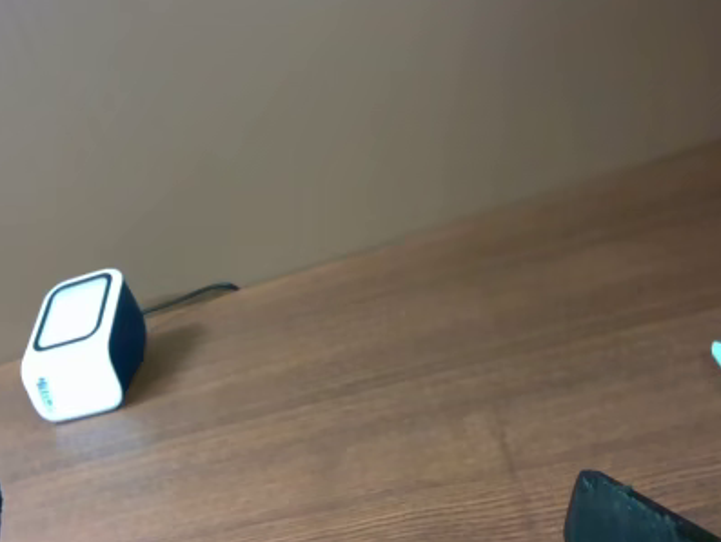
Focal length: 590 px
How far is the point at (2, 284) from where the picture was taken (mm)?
About 613 mm from the camera.
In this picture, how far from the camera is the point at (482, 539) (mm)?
297 mm, roughly.
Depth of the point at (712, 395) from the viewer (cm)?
Roughly 34.2 cm from the viewpoint.
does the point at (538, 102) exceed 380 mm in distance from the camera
Yes
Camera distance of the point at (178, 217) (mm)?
602 mm.
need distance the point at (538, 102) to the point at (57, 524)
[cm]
I get 54.9 cm.
